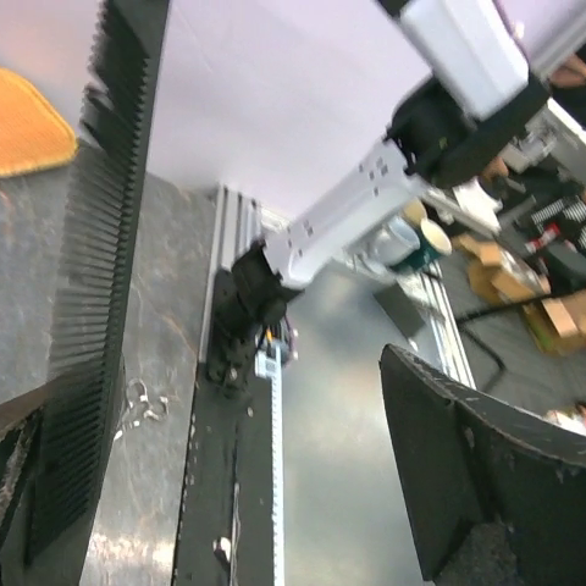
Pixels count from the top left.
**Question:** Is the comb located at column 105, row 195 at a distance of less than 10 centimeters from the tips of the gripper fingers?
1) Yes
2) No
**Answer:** 1

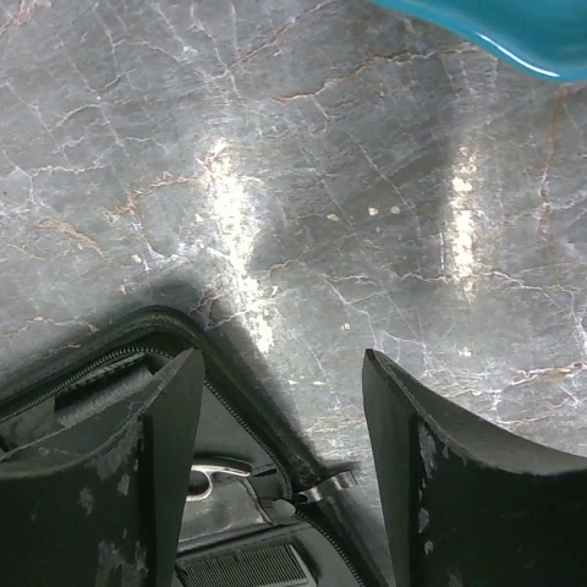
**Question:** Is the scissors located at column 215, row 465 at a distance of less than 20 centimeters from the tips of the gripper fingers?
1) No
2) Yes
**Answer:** 2

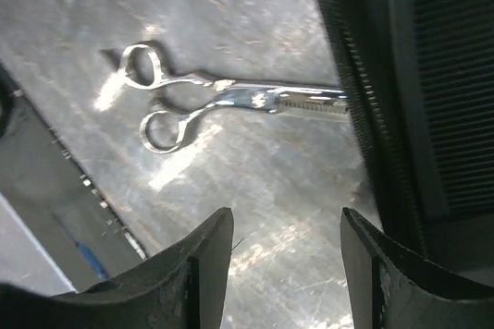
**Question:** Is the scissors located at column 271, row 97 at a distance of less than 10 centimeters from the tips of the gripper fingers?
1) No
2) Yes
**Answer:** 2

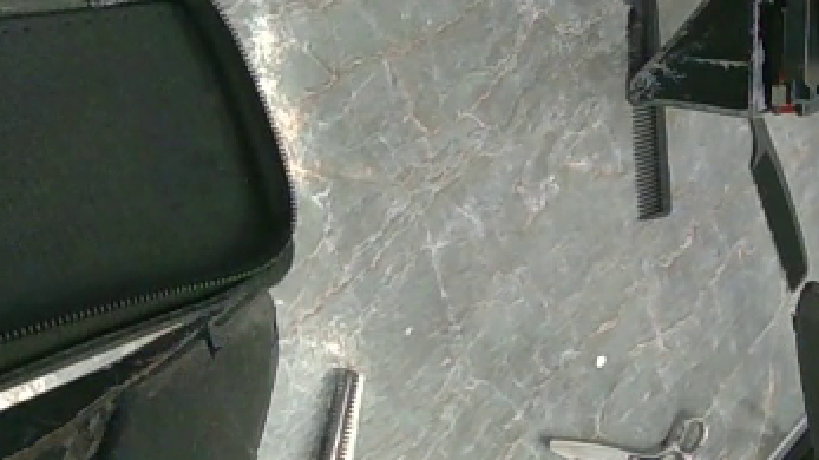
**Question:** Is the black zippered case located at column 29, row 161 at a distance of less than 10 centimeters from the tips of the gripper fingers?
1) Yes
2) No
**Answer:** 2

